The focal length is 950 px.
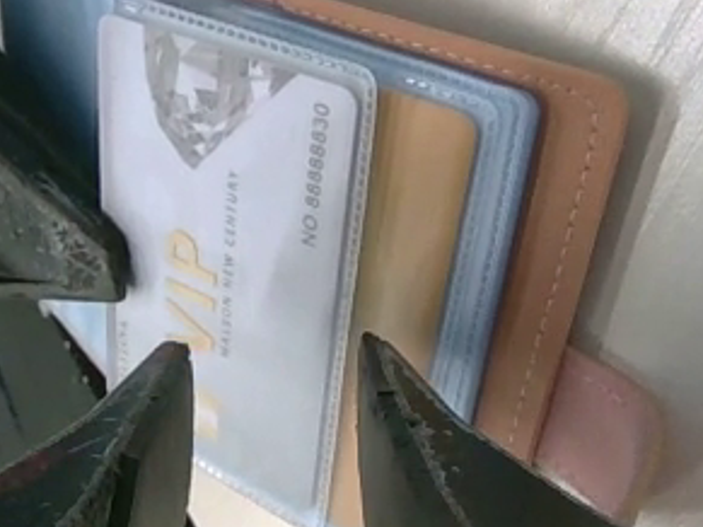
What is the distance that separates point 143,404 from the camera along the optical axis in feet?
0.364

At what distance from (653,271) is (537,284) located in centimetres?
1.7

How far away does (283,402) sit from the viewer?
17.5 centimetres

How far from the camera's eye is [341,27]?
0.146 meters

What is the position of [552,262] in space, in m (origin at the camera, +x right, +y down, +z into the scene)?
(0.029, 0.000, 0.139)

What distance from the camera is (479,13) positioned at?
15.0cm

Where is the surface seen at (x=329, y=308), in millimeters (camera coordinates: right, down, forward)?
(-4, 7, 161)

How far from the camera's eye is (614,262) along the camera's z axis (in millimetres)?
137

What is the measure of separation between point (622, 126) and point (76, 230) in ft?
0.339

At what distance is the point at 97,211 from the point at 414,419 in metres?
0.096

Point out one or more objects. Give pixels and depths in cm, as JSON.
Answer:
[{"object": "pale card", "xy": [228, 250], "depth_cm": 16.8}]

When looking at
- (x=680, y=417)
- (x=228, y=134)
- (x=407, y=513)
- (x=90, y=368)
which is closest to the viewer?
(x=407, y=513)

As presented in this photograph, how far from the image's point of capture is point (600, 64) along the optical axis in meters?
0.134

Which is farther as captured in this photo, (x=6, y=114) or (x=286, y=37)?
(x=6, y=114)

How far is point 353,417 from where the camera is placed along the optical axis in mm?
168

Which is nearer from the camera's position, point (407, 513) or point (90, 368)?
point (407, 513)

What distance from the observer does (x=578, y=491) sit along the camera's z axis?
0.474ft
